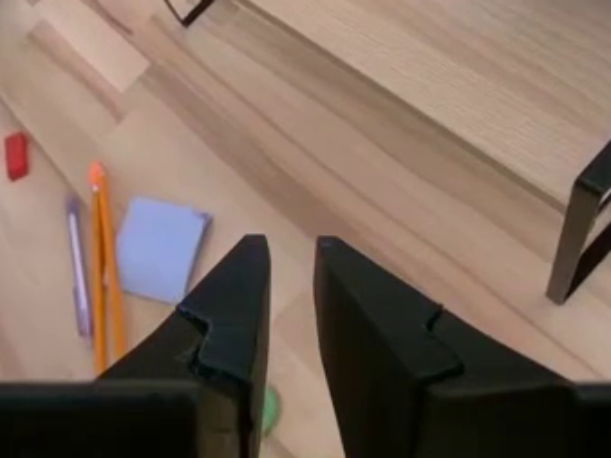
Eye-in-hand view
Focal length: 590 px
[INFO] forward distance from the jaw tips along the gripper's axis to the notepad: 0.331 m
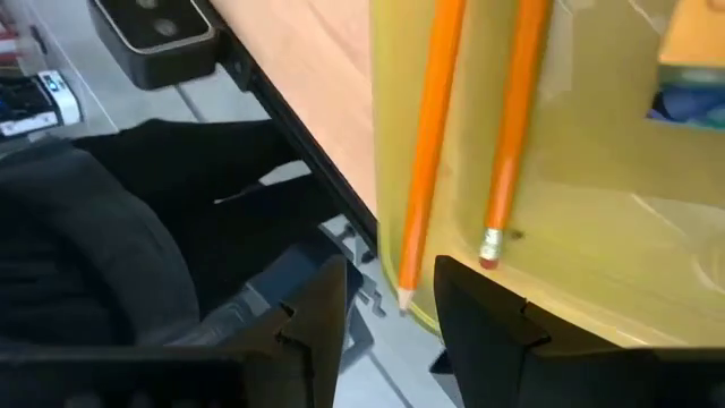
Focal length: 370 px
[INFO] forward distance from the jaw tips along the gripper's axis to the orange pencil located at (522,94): 0.013 m
